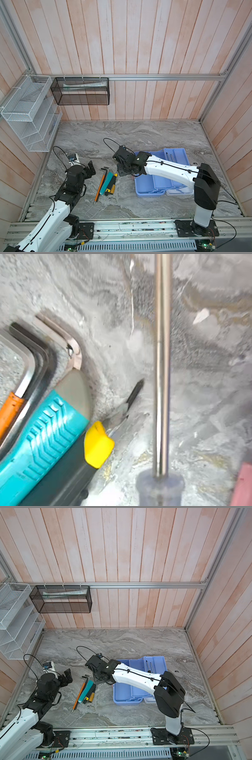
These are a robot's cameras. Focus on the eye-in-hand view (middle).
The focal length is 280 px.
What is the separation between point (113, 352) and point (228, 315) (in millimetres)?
86

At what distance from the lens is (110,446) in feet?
0.599

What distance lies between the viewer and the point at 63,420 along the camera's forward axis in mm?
191

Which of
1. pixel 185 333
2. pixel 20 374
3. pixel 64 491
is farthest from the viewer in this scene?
pixel 20 374

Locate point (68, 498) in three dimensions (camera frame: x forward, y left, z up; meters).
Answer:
(0.181, 0.036, -0.071)

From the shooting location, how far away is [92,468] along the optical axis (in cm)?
18.0

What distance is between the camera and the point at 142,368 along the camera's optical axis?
0.674ft

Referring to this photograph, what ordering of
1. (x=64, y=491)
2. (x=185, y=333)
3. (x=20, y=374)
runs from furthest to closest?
(x=20, y=374)
(x=185, y=333)
(x=64, y=491)

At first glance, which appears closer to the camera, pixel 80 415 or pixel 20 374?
pixel 80 415

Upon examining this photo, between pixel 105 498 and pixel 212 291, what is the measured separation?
0.161 m

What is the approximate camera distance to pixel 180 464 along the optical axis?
0.640ft

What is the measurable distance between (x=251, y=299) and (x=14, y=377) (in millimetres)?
183

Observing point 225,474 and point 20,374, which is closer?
point 225,474

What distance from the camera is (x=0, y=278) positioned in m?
0.231

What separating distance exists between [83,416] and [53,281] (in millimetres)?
101

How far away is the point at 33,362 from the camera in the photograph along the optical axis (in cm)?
21.3

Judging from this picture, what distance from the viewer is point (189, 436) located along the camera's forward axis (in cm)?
19.6

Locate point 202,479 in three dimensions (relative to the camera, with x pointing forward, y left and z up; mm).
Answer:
(192, -55, -67)

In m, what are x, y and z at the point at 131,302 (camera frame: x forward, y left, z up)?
(0.210, -0.005, 0.053)

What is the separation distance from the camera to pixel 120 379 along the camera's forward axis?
0.208 m

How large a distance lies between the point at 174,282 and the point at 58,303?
0.088m

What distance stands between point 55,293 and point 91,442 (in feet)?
0.362
